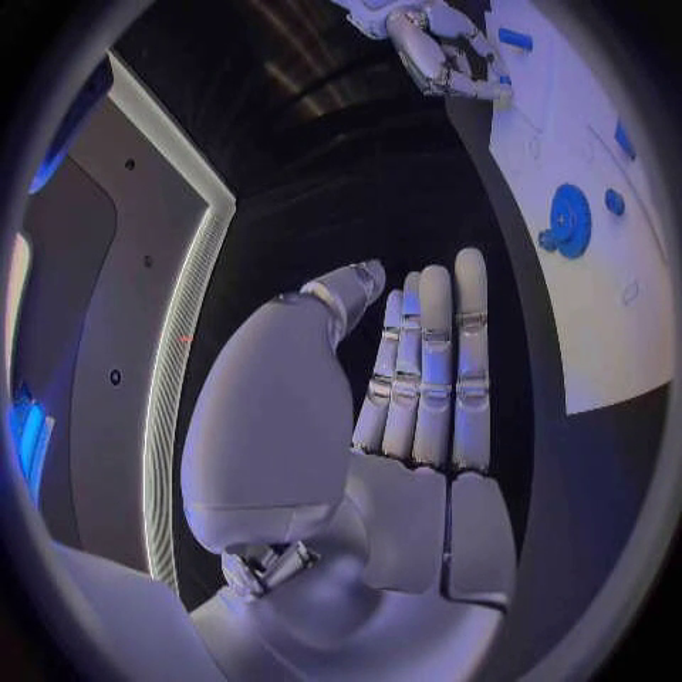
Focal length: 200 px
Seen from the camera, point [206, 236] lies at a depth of 1072 millimeters.
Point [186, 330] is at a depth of 1001 millimeters.
